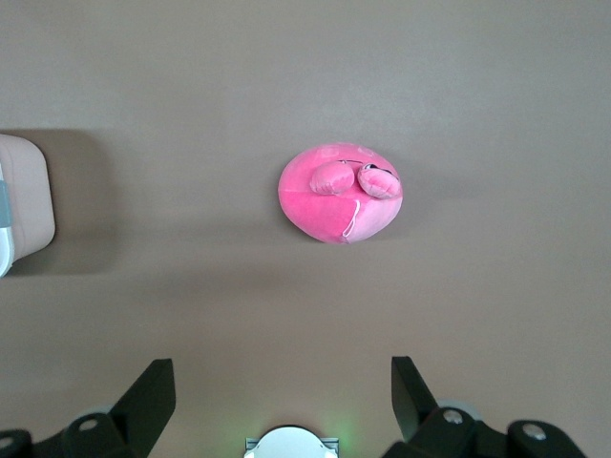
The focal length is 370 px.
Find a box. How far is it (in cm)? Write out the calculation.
Position in the image: (26, 209)
Edge pixels: (27, 141), (27, 255)
Apparent size = 255 − 141 = 114 px
Physical size ≈ 18.6 cm
Distance from the camera = focal length × physical size / apparent size = 370 × 18.6 / 114 = 60.4 cm
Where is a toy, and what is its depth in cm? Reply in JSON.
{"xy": [340, 191], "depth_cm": 46.0}
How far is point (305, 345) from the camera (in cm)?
69.8
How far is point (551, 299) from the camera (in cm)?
67.4
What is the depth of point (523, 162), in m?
0.628
